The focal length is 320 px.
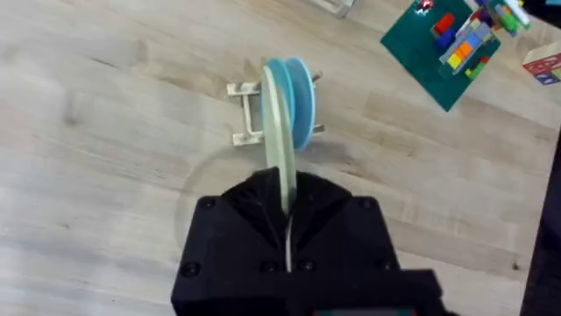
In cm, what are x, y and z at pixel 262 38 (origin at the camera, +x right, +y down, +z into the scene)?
(-3.2, -16.4, 45.8)

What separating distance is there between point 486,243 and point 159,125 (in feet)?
1.81

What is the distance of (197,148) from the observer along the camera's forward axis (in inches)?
17.14

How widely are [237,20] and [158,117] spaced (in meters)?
0.17

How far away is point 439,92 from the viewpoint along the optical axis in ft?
1.71

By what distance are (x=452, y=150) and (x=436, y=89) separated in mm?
103

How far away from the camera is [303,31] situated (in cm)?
47.2

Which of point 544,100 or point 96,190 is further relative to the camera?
point 544,100

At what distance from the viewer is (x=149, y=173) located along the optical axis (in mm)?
421

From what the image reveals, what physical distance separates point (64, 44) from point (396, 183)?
49.7 centimetres

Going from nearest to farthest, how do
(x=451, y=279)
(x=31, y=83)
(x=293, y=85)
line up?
(x=293, y=85), (x=31, y=83), (x=451, y=279)

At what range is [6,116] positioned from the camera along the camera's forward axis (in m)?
0.39

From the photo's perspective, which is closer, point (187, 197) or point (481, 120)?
point (187, 197)

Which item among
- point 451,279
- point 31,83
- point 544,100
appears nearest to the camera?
point 31,83

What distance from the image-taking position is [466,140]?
0.53 metres

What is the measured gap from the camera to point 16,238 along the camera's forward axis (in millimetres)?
386

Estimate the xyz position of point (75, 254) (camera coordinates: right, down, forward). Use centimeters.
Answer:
(-26.1, 12.7, 40.0)

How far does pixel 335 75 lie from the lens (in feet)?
1.58

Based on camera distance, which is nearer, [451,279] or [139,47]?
[139,47]

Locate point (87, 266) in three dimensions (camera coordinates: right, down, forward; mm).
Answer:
(-248, 142, 403)

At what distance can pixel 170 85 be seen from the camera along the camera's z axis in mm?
429

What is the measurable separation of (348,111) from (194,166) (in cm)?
23.9

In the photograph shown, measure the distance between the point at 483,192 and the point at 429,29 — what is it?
286 mm
